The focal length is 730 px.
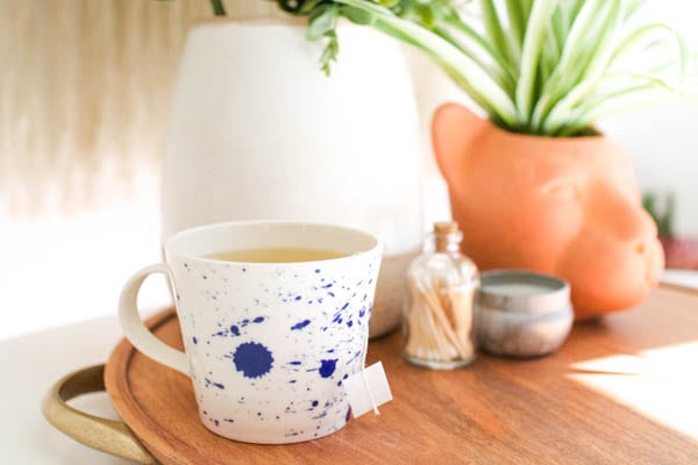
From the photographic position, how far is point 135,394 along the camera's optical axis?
45 cm

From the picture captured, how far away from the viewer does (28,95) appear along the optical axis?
637 mm

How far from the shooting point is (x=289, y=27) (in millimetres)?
504

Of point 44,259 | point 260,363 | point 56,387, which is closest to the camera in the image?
point 260,363

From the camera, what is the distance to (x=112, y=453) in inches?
16.0

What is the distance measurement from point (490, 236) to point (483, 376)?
0.46ft

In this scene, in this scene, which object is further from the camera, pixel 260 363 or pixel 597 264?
pixel 597 264

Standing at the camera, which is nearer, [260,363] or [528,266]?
[260,363]

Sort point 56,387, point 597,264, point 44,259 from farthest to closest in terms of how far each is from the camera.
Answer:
point 44,259 → point 597,264 → point 56,387

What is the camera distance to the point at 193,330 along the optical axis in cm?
39

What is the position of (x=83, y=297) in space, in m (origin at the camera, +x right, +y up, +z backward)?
(-0.26, -0.06, -0.71)

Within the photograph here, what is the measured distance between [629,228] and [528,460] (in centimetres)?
25

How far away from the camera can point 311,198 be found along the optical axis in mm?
505

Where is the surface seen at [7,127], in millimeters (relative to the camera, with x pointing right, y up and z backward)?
(-295, 91, -634)

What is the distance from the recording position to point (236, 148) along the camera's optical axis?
19.9 inches

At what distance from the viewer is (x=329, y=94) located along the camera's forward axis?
1.66ft

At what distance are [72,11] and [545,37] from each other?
0.40 meters

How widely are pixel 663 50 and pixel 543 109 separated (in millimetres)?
111

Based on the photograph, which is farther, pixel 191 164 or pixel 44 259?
pixel 44 259

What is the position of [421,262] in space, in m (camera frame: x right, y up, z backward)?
(0.05, -0.02, -0.53)

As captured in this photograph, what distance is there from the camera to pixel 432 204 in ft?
3.01

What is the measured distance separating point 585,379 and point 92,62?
0.49 metres

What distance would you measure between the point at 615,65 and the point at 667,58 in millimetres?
46
